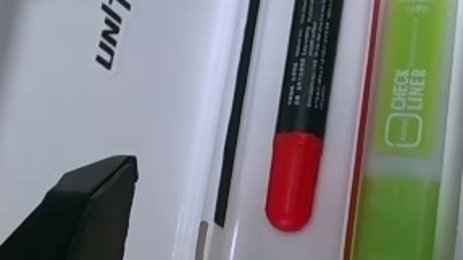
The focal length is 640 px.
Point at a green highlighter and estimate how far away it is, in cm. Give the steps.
Pixel: (396, 217)
Edge pixels: (368, 126), (443, 133)
Size in the image = √((443 − 368)² + (133 − 126)²) = 75 px
Real size ≈ 2.5 cm
Depth = focal length × real size ÷ size in the image = 640 × 2.5 ÷ 75 = 21.3 cm
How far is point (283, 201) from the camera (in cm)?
21.7
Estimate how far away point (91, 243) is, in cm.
9.6
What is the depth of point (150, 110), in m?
0.218
